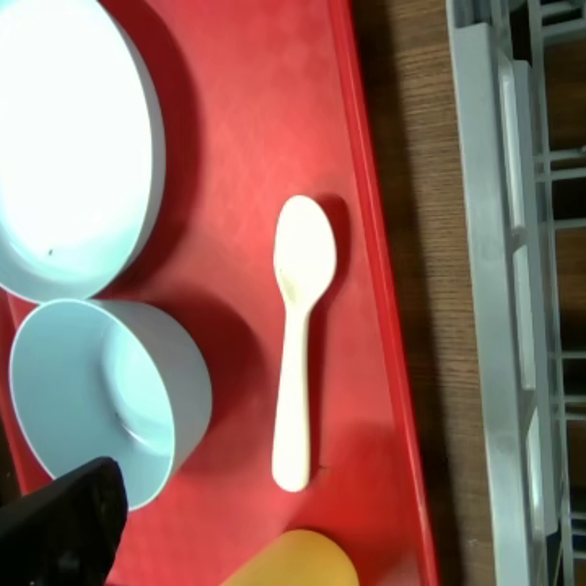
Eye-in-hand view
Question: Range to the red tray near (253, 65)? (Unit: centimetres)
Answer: 26

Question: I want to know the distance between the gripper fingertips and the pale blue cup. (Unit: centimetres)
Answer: 28

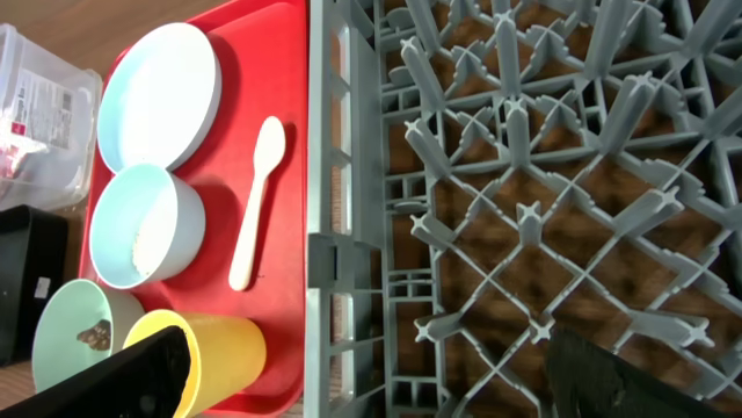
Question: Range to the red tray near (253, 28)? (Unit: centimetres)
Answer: 40

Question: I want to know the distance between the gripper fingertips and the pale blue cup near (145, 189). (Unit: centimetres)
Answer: 37

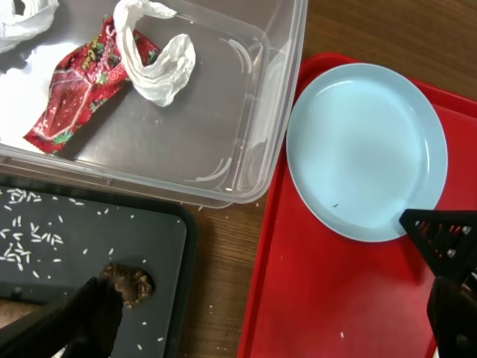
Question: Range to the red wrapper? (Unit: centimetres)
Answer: 27

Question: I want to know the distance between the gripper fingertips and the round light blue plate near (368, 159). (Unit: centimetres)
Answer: 28

